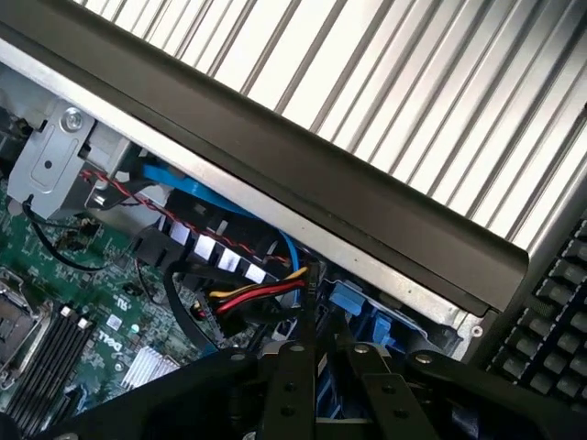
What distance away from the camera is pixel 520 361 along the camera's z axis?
0.283 metres

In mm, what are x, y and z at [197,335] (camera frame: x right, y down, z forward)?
(-42, 49, 159)

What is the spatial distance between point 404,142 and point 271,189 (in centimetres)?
21.1

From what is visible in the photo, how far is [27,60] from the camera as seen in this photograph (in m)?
0.191

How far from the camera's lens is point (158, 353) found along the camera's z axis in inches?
13.24

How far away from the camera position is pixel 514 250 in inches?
6.35

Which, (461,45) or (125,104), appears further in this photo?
(461,45)

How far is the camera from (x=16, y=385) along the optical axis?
356 mm

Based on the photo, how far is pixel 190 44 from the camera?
0.362 meters

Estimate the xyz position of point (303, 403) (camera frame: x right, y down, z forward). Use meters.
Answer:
(0.002, 0.039, 0.078)

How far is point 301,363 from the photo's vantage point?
98 millimetres

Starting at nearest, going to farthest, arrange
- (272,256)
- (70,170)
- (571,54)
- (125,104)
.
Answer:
(125,104)
(272,256)
(70,170)
(571,54)

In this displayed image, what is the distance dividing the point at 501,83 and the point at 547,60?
45mm

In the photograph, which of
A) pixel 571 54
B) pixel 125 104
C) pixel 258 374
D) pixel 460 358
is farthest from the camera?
pixel 571 54

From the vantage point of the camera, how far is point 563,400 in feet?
0.921

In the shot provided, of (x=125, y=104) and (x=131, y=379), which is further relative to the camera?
(x=131, y=379)

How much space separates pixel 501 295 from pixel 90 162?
27.3 centimetres

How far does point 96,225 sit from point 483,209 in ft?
1.196

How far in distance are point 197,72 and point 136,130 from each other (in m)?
0.043

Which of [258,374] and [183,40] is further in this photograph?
[183,40]

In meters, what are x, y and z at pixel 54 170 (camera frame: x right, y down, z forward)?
(-0.176, -0.039, 0.263)

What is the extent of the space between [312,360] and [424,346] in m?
0.129

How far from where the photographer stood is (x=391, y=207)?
0.164 meters
